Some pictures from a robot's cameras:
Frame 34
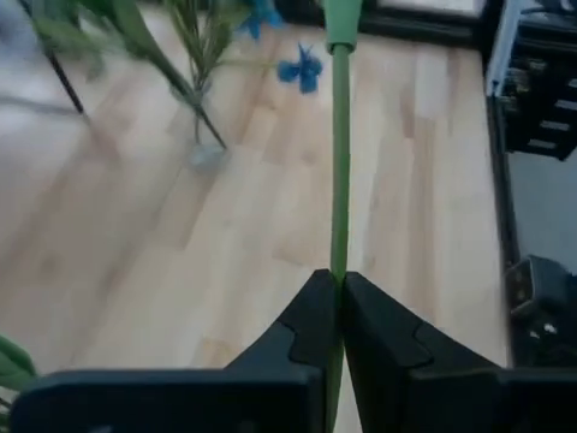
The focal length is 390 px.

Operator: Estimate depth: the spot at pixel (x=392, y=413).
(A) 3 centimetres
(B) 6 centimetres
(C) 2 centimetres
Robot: (B)
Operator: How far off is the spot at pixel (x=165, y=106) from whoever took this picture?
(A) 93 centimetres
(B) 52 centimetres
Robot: (B)
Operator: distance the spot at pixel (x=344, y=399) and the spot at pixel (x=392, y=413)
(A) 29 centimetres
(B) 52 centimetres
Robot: (A)
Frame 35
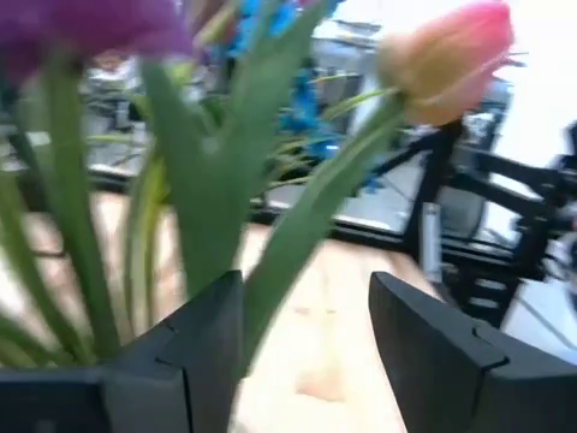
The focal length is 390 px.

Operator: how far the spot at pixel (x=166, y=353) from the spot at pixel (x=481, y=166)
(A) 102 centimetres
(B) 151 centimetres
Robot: (A)
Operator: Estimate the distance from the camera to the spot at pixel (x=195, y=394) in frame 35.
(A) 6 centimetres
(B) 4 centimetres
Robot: (A)
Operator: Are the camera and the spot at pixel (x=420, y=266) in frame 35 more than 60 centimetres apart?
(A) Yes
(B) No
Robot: (A)
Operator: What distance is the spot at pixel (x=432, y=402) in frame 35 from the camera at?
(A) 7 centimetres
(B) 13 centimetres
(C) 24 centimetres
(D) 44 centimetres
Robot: (A)
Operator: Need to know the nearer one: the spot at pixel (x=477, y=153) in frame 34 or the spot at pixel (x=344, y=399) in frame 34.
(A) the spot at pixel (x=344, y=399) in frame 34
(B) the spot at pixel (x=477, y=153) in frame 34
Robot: (A)
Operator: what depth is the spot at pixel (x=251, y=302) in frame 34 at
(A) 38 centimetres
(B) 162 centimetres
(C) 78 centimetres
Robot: (A)
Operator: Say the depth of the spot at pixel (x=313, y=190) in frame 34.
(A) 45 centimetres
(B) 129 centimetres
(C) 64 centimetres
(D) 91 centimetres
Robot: (A)
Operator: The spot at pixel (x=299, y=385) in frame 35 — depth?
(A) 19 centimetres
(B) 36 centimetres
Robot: (B)
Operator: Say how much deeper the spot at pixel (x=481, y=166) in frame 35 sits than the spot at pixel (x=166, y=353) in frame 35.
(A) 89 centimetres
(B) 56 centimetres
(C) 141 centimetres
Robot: (A)
